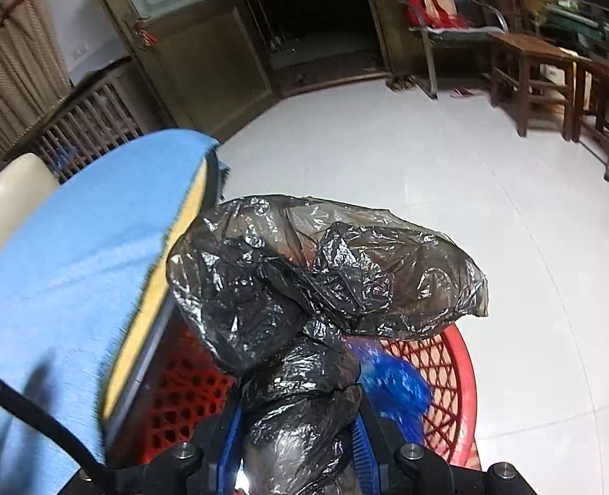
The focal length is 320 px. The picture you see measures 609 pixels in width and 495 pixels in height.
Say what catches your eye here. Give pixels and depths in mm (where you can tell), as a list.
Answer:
- blue plastic wad (392,388)
- pale floor (522,251): 797 mm
- red plastic mesh basket (438,354)
- crinkly black plastic bag (315,303): 100 mm

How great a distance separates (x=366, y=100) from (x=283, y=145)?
0.66m

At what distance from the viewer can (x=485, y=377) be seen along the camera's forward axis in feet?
1.96

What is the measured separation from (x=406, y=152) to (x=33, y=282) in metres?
1.36

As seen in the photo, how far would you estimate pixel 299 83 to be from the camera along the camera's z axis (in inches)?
94.78

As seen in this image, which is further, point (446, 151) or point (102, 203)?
point (446, 151)

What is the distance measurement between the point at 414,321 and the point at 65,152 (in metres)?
2.60

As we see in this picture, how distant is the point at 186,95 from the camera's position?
1.65 metres

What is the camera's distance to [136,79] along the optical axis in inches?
64.94

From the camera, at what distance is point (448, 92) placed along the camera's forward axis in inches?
67.45

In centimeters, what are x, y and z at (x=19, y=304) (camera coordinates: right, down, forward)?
(-33.6, 4.7, 26.0)

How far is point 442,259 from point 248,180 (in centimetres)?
145.9

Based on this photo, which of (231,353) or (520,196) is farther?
(520,196)

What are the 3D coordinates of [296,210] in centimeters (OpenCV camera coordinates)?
(-0.3, -1.3, 10.9)

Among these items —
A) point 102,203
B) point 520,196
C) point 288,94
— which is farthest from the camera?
point 288,94

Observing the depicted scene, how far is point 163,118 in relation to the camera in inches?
75.10

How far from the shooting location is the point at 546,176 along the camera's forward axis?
99.2cm

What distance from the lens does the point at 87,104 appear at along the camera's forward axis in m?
1.57
